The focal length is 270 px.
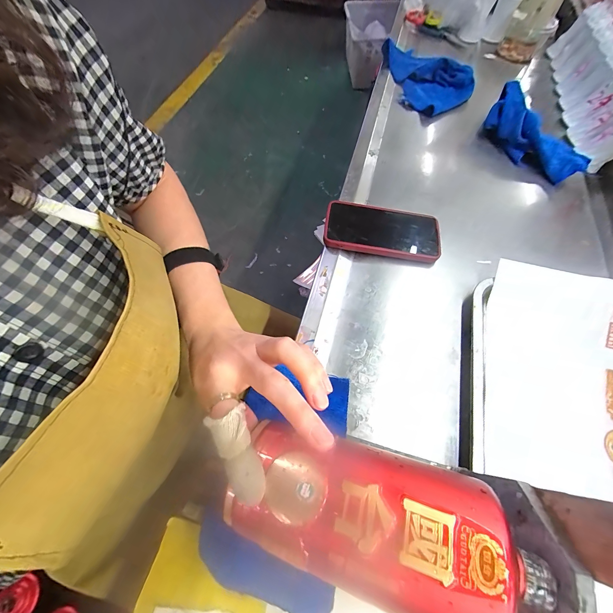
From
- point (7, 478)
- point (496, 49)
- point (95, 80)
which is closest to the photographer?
point (7, 478)

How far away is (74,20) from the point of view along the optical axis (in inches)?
7.33

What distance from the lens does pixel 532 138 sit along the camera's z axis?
508 millimetres

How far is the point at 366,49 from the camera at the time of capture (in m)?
1.606

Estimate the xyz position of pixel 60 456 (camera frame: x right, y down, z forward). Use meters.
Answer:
(-0.128, 0.078, 0.143)

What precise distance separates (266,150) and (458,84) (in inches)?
48.47

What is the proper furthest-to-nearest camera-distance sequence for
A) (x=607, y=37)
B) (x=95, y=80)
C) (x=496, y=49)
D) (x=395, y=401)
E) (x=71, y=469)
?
(x=496, y=49), (x=607, y=37), (x=395, y=401), (x=95, y=80), (x=71, y=469)

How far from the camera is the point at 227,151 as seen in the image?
1.723m

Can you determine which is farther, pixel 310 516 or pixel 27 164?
pixel 310 516

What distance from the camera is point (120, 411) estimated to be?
0.169m

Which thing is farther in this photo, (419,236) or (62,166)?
(419,236)

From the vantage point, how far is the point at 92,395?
0.144 m

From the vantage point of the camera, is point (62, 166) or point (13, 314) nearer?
point (13, 314)

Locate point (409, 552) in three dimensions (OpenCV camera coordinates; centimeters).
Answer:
(5.5, 13.2, 14.7)

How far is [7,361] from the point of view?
0.506ft

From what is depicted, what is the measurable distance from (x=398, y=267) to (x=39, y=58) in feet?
1.277

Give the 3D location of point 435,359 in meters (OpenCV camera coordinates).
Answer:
(0.160, 0.066, 0.341)

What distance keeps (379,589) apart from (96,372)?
19.5 cm

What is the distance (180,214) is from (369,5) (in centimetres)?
261.6

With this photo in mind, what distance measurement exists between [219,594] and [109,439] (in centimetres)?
17.4

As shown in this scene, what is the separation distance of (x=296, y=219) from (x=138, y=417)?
1290mm

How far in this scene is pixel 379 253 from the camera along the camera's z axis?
0.394 m

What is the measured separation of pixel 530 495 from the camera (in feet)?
0.636
